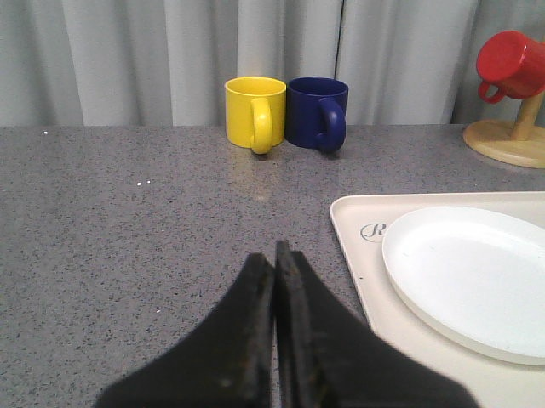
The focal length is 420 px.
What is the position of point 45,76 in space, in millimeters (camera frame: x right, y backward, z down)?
(-354, -655, -168)

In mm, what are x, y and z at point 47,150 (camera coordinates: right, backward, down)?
(-312, -580, -48)

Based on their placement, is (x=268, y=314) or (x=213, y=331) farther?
(x=268, y=314)

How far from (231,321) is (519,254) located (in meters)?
0.40

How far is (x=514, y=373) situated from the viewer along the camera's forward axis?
0.29m

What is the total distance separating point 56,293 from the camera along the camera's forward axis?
0.35 metres

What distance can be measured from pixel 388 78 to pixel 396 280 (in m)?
0.41

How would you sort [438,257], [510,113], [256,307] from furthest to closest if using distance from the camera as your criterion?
1. [510,113]
2. [438,257]
3. [256,307]

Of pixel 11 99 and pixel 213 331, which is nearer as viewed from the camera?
pixel 213 331

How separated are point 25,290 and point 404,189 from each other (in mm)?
409

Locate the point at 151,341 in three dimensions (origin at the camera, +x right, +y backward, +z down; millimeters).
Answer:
(-90, -311, 116)

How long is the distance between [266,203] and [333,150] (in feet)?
0.49

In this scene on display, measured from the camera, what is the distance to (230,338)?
0.07 m

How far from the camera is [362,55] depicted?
2.073ft

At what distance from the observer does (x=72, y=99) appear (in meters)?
0.67

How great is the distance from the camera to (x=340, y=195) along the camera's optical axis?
49.4 centimetres

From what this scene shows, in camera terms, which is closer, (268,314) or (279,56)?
(268,314)

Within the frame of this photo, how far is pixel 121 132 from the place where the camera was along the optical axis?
2.102 ft

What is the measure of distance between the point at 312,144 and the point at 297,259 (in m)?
0.50

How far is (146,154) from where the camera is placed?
1.892ft

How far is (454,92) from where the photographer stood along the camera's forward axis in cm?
67.9

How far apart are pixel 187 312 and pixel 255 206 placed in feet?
0.54

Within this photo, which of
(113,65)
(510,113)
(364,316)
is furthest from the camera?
(510,113)
